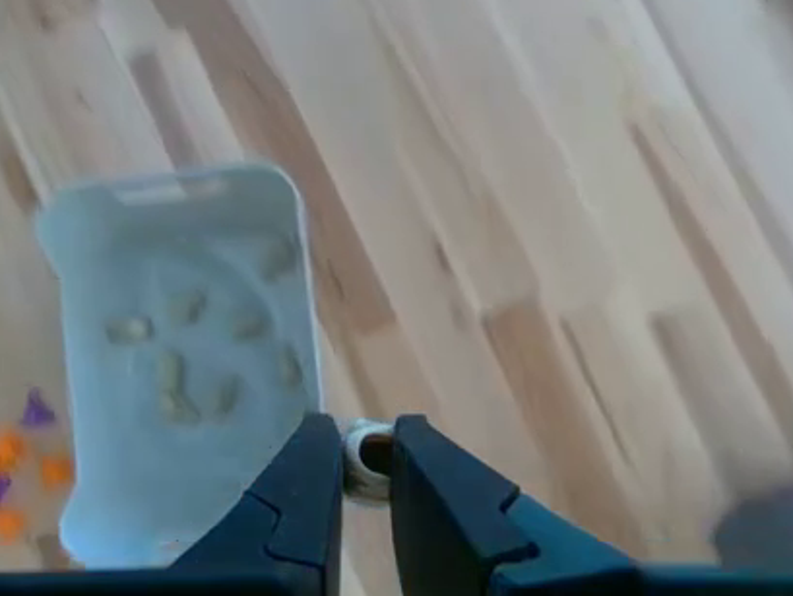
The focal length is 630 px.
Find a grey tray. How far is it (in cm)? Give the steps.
Location: (185, 352)
Edges: (66, 375), (317, 356)
Apparent span = sqrt((317 - 66)^2 + (375 - 356)^2) = 252 px
Physical span ≈ 15.2 cm
Distance = focal length * physical span / apparent span = 630 * 15.2 / 252 = 38.0 cm
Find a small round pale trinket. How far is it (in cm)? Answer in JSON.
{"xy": [365, 451], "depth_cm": 10.1}
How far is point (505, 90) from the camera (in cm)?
39.3
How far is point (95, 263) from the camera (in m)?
0.397
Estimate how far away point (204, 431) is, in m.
0.389
